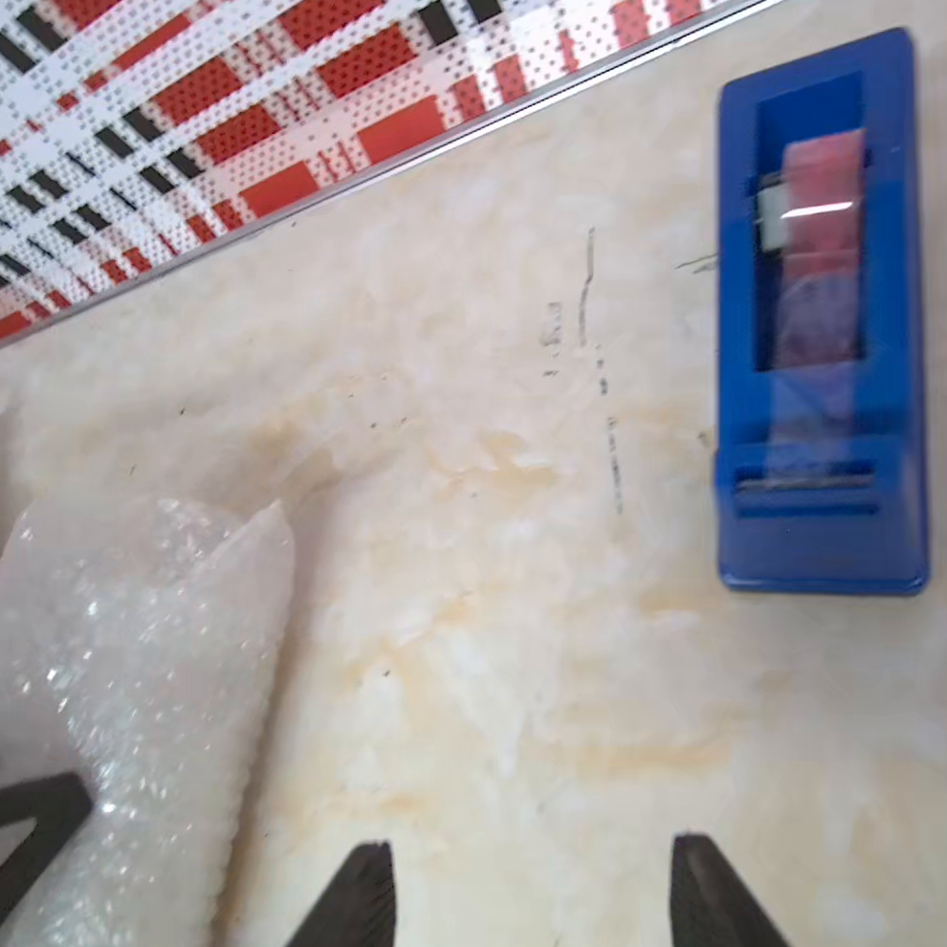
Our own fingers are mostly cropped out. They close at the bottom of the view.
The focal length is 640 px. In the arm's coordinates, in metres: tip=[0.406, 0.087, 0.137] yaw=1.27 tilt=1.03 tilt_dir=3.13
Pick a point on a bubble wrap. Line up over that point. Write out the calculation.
Bubble wrap: at (118, 672)
Where the gripper would land: (701, 903)
Error right in the picture ≈ -0.191 m
Error up in the picture ≈ 0.068 m
Picture right, in the arm's axes = (cos(yaw), sin(yaw)) = (cos(1.27), sin(1.27)) = (0.296, 0.955)
Picture up, in the arm's axes = (-sin(yaw), cos(yaw)) = (-0.955, 0.296)
Move = error right * picture right + error up * picture up = -0.191 * (0.296, 0.955) + 0.068 * (-0.955, 0.296) = (-0.121, -0.162) m
New position = tip + move = (0.406, 0.087) + (-0.121, -0.162) = (0.285, -0.075) m
Length of the move = sqrt((-0.121)^2 + (-0.162)^2) = 0.202 m
Lined up before the move (within 0.02 m)? 0.202 >= 0.02, so no
